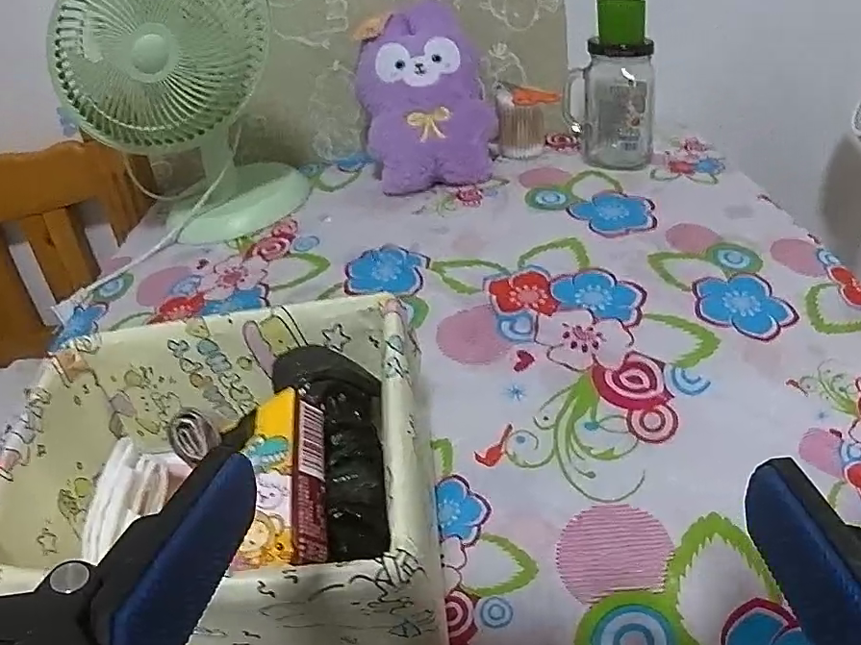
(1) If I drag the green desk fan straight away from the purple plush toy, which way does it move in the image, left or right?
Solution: Left.
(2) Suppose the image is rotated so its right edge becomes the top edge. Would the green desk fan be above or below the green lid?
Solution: Below.
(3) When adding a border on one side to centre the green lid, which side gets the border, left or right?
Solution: Right.
